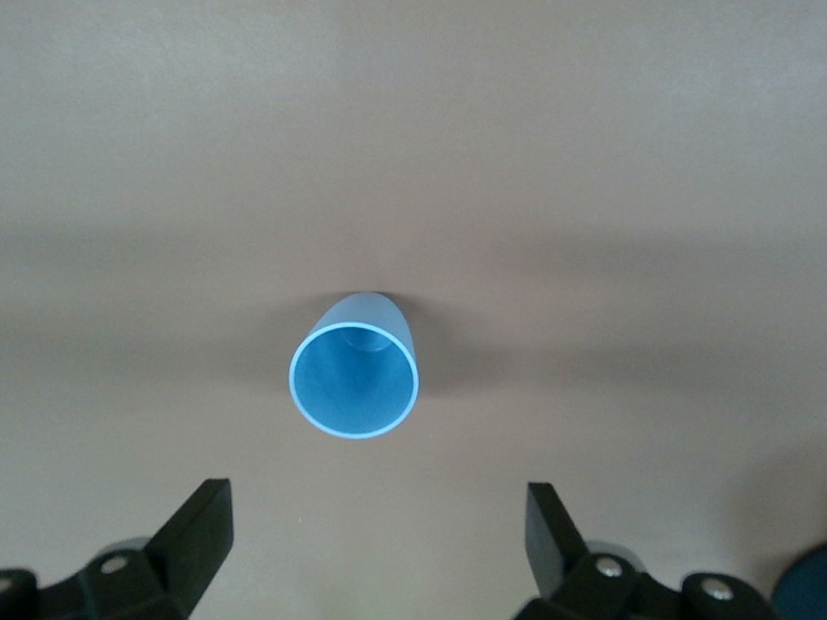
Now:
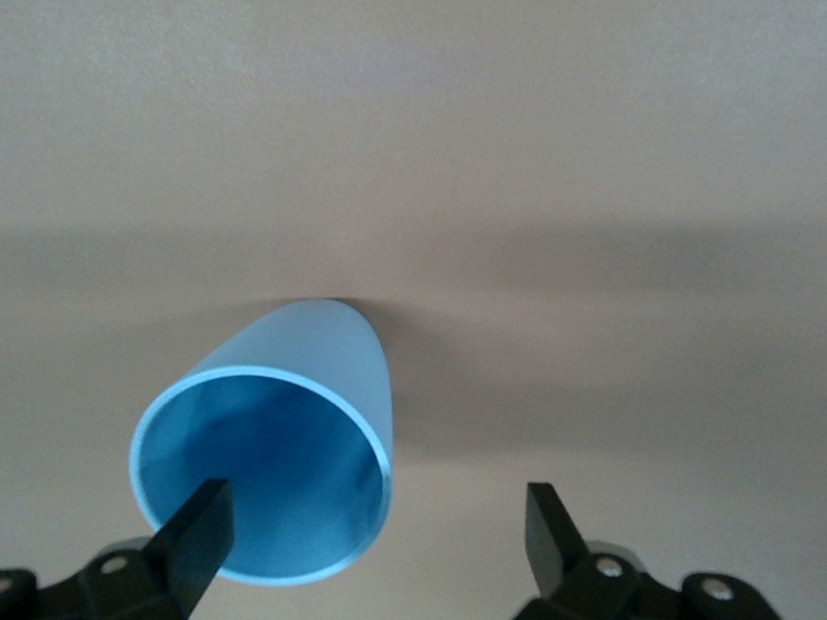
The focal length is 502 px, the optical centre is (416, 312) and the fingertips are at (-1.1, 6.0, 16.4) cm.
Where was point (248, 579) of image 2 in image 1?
[340, 433]
